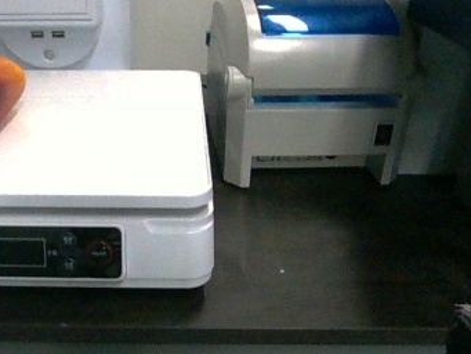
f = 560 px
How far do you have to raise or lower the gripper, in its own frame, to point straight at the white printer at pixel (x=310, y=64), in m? Down: 0.064 meters.
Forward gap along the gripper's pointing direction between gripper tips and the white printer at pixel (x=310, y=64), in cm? 41.7 centimeters.
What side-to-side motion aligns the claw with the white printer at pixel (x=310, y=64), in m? Right: 0.116 meters.
